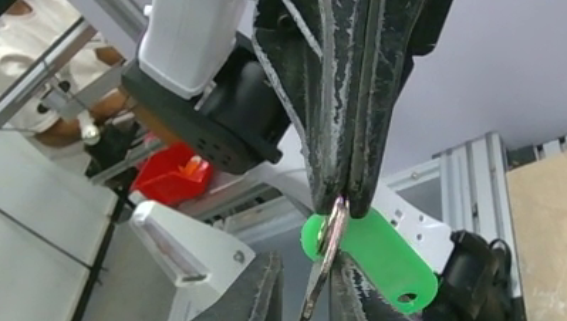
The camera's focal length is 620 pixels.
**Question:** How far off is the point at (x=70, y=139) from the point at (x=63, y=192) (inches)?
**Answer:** approximately 56.4in

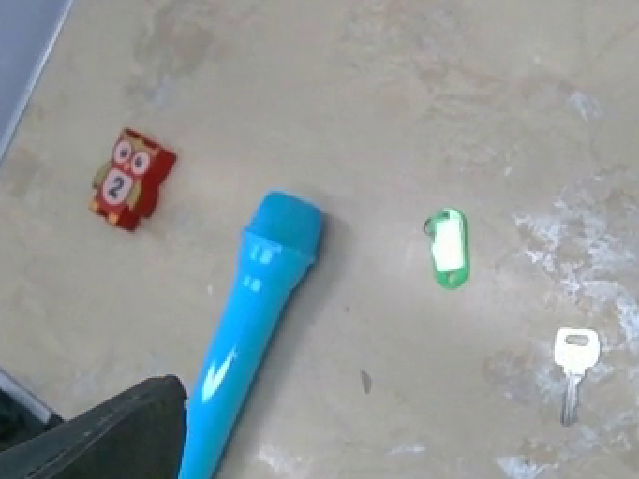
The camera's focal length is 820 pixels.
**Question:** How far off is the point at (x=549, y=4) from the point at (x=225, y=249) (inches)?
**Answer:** approximately 10.8in

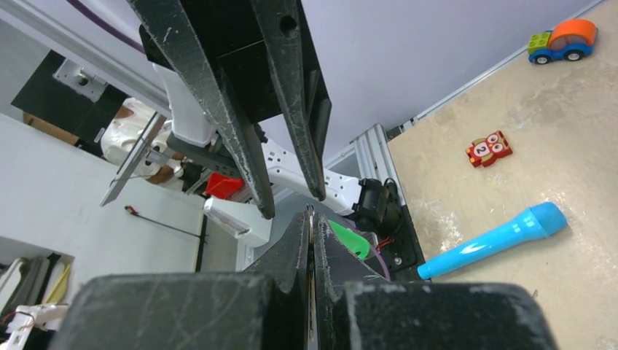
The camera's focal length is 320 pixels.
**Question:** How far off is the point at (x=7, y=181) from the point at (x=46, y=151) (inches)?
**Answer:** approximately 14.1in

